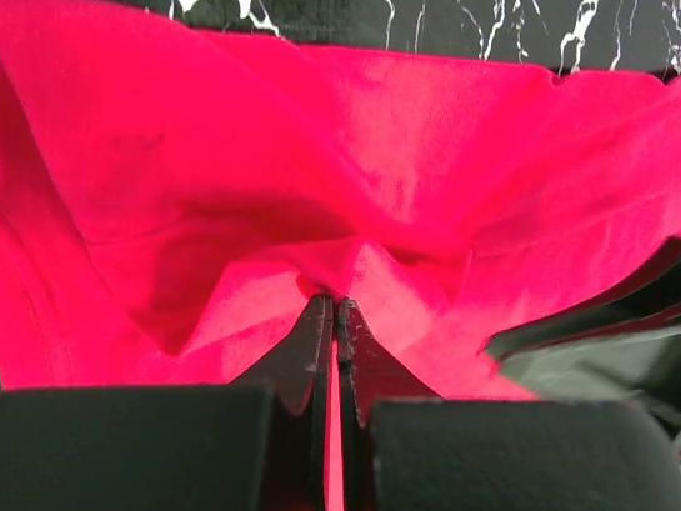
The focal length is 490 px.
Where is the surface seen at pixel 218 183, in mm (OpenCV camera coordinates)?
(-44, -26, 176)

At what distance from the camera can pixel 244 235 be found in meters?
0.196

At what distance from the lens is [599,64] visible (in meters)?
0.297

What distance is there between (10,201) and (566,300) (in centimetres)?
35.1

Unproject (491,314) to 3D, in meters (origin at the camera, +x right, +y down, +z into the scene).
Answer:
(0.100, 0.039, 0.322)

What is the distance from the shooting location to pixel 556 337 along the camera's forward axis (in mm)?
237

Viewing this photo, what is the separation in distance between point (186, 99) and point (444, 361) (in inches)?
9.13

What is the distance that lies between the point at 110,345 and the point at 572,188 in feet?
0.912

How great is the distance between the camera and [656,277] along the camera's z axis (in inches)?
9.36

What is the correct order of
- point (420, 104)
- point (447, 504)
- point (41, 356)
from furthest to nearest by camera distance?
1. point (420, 104)
2. point (41, 356)
3. point (447, 504)

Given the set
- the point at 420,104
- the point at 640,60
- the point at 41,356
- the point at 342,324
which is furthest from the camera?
the point at 640,60

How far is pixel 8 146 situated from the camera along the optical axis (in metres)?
0.143

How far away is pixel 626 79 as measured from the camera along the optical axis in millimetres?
300

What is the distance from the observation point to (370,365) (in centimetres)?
9.1

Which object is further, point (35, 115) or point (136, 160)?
point (136, 160)

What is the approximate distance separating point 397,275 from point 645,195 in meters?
0.254

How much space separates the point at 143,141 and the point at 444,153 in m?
0.147

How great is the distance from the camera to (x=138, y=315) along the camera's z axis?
0.615 ft

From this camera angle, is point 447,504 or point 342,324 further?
point 342,324

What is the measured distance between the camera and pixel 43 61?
130 mm

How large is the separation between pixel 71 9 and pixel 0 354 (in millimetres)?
115

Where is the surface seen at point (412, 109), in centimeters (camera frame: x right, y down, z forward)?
(3.4, -6.8, 22.5)

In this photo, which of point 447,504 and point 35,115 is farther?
point 35,115
